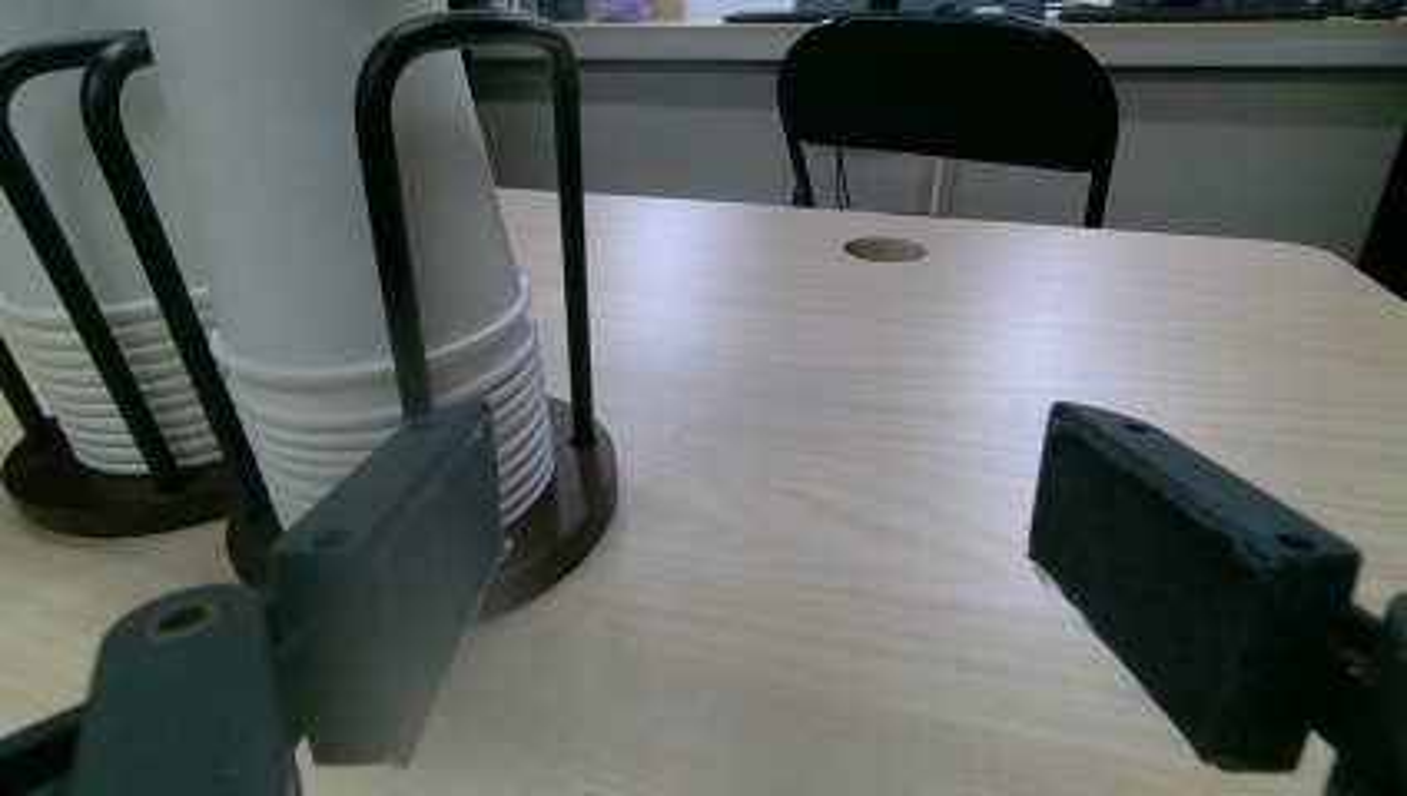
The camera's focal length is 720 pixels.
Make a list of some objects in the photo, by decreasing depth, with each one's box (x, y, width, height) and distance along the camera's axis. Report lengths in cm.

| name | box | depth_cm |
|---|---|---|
| black folding chair | [777, 17, 341, 212] | 84.0 |
| black metal cup holder | [0, 30, 279, 507] | 21.5 |
| white paper cup | [66, 425, 150, 26] | 21.4 |
| white paper cup | [73, 444, 146, 34] | 21.3 |
| white paper cup | [70, 405, 139, 33] | 21.2 |
| white paper cup | [46, 391, 153, 27] | 20.5 |
| white paper cup | [30, 355, 159, 33] | 20.0 |
| white paper cup | [0, 285, 209, 50] | 19.5 |
| white paper cup | [0, 0, 206, 312] | 17.5 |
| white paper cup | [139, 0, 379, 368] | 13.6 |

